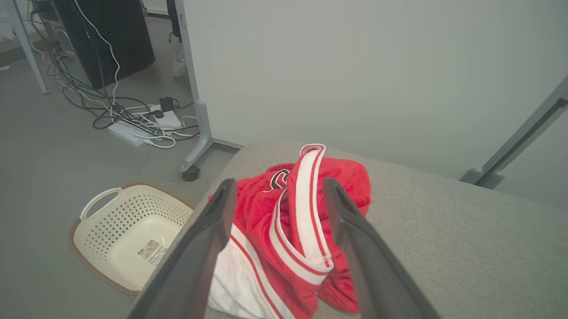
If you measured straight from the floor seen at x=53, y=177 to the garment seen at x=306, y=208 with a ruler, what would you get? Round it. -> 44 in.
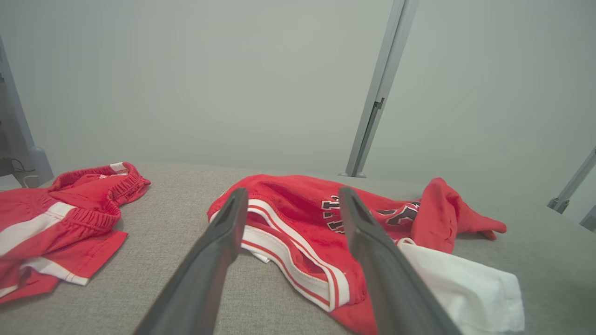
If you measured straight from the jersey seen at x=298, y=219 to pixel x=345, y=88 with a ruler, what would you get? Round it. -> 20 in.
